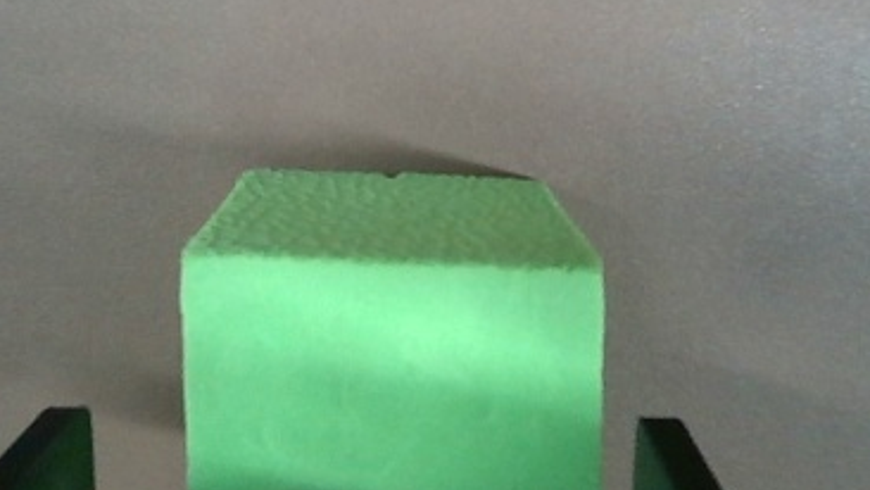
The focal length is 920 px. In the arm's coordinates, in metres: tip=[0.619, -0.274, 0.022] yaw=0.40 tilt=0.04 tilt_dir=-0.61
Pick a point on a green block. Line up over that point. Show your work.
Green block: at (391, 450)
Where the gripper would land: (365, 463)
Gap right in the picture: about 0.006 m
Gap up in the picture: about 0.018 m
Picture right, in the arm's axes = (cos(yaw), sin(yaw)) = (cos(0.40), sin(0.40)) = (0.921, 0.389)
Picture up, in the arm's axes = (-sin(yaw), cos(yaw)) = (-0.389, 0.921)
Move = gap right * picture right + gap up * picture up = 0.006 * (0.921, 0.389) + 0.018 * (-0.389, 0.921) = (-0.001, 0.019) m
Target = tip + move = (0.619, -0.274) + (-0.001, 0.019) = (0.618, -0.255) m
Length of the move = sqrt((-0.001)^2 + 0.019^2) = 0.019 m
Lined up already (within 0.02 m)? 0.019 < 0.02, so yes
